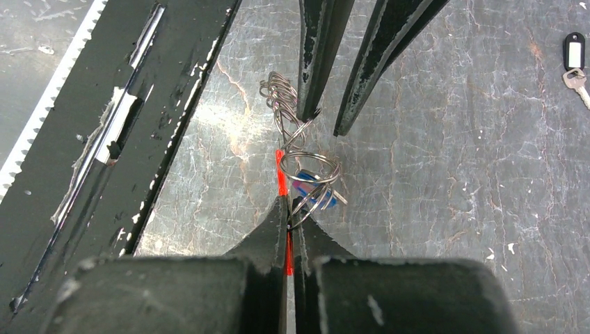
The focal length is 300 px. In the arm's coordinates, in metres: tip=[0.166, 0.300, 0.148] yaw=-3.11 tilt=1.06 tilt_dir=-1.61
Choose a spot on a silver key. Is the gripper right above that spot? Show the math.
Silver key: at (574, 83)
Going straight down, the gripper lands at: (272, 210)
Offset right in the image ≈ 0.346 m
Offset up in the image ≈ 0.146 m
Image right, in the arm's axes = (cos(yaw), sin(yaw)) = (cos(-3.11), sin(-3.11)) = (-1.000, -0.032)
Image up, in the arm's axes = (-sin(yaw), cos(yaw)) = (0.032, -1.000)
Move = offset right × image right + offset up × image up = 0.346 × (-1.000, -0.032) + 0.146 × (0.032, -1.000) = (-0.341, -0.157) m
New position = tip + move = (0.166, 0.300) + (-0.341, -0.157) = (-0.175, 0.143) m
Length of the move = √((-0.341)² + (-0.157)²) = 0.375 m
Lined up (within 0.02 m)? 0.375 ≥ 0.02, so no
